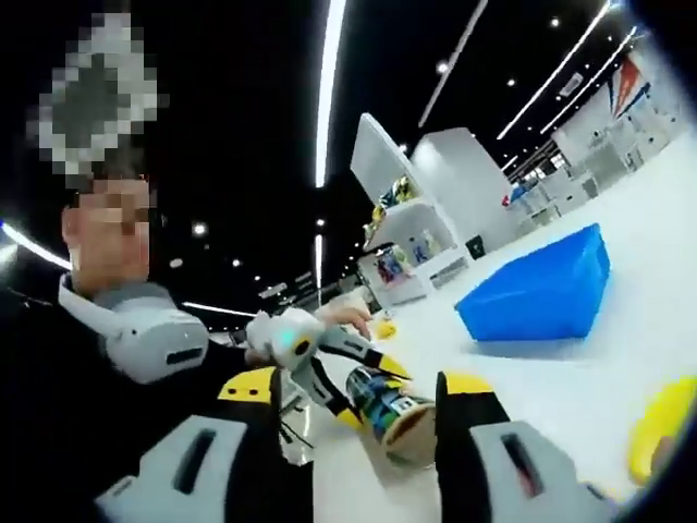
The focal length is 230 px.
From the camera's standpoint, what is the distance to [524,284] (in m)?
0.357

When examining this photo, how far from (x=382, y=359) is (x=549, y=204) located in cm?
263.6

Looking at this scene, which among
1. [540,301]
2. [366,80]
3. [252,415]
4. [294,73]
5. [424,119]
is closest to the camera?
[252,415]

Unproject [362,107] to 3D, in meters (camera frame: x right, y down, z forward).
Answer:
(0.019, -1.946, 2.409)

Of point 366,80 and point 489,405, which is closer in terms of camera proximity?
point 489,405

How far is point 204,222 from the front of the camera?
2899 millimetres

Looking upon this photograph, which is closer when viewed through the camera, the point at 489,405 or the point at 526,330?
the point at 489,405

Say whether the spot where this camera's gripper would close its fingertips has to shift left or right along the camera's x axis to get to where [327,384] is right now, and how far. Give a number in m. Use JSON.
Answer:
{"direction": "left", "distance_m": 0.056}

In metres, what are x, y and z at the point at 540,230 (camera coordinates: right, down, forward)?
(0.847, -0.152, 0.831)

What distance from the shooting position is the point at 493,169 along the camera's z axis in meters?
2.968

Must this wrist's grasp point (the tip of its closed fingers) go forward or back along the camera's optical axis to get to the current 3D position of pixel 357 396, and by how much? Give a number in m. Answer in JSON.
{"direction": "forward", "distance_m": 0.118}

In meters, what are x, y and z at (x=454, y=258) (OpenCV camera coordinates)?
(0.554, -0.023, 1.276)

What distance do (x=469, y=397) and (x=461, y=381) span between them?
0.040 ft

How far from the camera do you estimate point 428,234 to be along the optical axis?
1.397 metres

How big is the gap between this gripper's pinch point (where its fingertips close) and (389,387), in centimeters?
11.3

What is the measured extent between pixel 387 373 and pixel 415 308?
83.0 cm

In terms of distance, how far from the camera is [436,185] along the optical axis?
312.8 centimetres

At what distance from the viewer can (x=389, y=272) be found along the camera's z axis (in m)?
1.629

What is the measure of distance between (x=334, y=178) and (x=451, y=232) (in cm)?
273.7

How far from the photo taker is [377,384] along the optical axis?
23.2cm

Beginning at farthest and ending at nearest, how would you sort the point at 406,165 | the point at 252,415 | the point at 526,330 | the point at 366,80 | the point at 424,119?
the point at 424,119 → the point at 366,80 → the point at 406,165 → the point at 526,330 → the point at 252,415

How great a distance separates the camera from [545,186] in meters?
1.783

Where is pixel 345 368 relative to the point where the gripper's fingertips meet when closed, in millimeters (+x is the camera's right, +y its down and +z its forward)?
(-55, 262, 508)

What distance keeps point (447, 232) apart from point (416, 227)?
0.257 metres

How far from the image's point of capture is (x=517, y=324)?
23.8 centimetres

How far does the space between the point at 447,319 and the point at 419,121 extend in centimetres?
333.2
